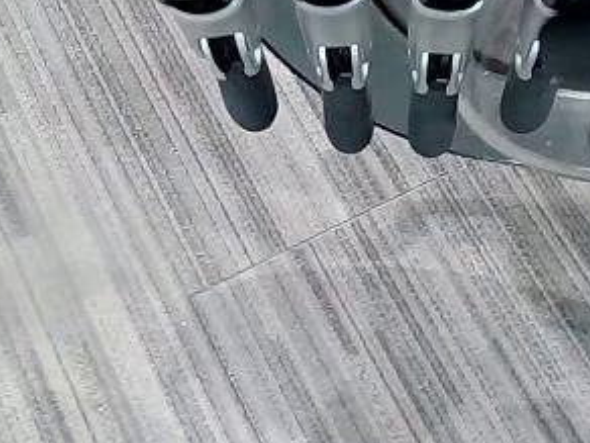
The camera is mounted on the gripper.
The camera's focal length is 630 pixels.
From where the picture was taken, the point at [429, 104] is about 16 cm away.
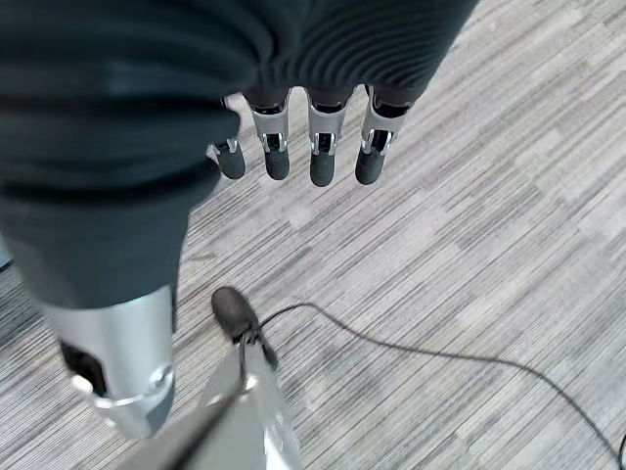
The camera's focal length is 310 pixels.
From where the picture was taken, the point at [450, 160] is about 64 cm away.
